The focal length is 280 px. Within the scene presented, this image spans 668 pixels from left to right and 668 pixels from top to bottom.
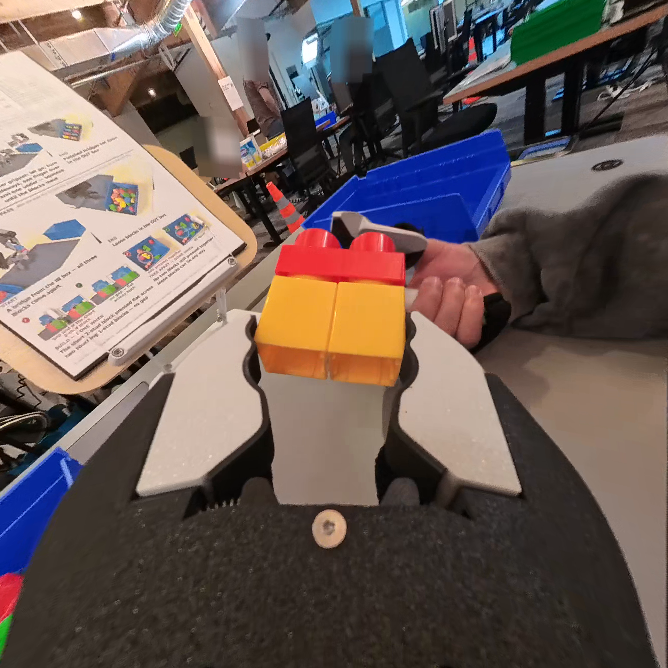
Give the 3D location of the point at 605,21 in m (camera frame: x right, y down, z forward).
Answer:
(1.054, -1.214, 1.088)

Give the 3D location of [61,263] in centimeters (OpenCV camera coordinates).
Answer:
(-33.9, -8.8, 34.8)

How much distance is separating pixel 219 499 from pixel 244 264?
433mm

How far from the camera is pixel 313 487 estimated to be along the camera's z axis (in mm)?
257

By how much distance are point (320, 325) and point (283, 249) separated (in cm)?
4.8

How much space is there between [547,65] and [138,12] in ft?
19.726

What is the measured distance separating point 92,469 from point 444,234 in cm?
41.4

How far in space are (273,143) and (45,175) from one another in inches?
118.71

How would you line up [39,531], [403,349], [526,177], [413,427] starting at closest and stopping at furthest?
[413,427] < [403,349] < [39,531] < [526,177]

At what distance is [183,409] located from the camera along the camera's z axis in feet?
0.250

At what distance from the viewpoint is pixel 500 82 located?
1237mm

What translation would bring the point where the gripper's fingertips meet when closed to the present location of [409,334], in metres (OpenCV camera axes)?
(0.032, 0.010, -0.027)

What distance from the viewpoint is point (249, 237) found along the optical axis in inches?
18.28

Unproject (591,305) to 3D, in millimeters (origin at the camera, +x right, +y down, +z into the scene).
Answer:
(208, -23, 227)

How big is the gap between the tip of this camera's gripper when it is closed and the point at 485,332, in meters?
0.150

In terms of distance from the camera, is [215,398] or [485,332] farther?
[485,332]

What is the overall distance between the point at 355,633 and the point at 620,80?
12.570 ft

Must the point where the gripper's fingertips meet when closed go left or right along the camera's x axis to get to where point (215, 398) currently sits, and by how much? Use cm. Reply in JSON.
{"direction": "left", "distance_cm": 3.3}

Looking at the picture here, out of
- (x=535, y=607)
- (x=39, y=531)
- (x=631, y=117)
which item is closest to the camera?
(x=535, y=607)

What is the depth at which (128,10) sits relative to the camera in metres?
4.068

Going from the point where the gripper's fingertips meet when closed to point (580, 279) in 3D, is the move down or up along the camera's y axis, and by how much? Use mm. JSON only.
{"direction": "up", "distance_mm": 33}

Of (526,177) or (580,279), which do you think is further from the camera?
(526,177)

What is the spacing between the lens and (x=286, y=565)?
0.045m

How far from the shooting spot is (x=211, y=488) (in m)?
0.061

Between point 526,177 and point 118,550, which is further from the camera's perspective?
point 526,177

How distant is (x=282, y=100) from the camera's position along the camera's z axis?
15.322 feet

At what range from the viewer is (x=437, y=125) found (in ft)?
6.914
